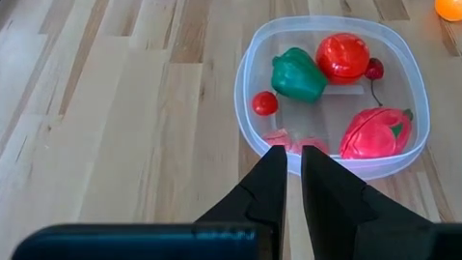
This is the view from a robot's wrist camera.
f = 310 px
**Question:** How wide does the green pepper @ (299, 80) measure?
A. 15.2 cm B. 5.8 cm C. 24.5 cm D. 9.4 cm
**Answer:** B

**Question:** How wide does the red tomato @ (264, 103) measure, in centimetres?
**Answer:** 2.5 cm

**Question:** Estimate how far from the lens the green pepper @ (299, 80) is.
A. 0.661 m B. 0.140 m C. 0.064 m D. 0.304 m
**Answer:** D

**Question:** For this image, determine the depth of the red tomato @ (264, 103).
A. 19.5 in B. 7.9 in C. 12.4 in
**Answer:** C

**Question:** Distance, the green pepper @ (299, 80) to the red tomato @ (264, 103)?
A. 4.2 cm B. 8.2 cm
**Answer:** A

